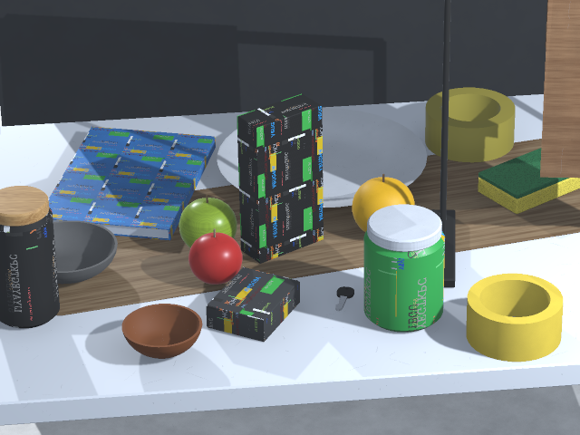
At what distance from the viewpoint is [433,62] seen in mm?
3145

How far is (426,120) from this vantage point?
108.59 inches

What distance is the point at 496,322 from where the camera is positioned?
7.643ft

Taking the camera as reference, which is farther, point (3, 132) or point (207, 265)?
point (3, 132)

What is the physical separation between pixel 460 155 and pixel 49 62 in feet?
2.193

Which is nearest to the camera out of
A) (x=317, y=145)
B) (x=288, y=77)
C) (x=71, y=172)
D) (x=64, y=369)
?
(x=64, y=369)

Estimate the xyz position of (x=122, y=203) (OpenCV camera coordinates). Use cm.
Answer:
(-20.0, -1.7, 262.8)

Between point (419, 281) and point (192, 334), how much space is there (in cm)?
25.2

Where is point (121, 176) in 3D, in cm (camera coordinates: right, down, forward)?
(-20.6, -5.0, 268.7)

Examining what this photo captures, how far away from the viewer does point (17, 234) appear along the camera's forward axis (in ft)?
7.717

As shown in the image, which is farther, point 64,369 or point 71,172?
point 71,172

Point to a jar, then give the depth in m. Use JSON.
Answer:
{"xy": [27, 258], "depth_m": 2.369}

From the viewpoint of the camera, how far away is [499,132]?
2.726 meters

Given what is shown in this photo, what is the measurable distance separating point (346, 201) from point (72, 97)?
638 mm

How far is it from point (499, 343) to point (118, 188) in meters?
0.564

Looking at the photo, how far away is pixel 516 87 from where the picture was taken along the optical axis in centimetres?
317.8

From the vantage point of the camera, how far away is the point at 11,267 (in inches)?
93.46

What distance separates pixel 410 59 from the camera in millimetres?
3138
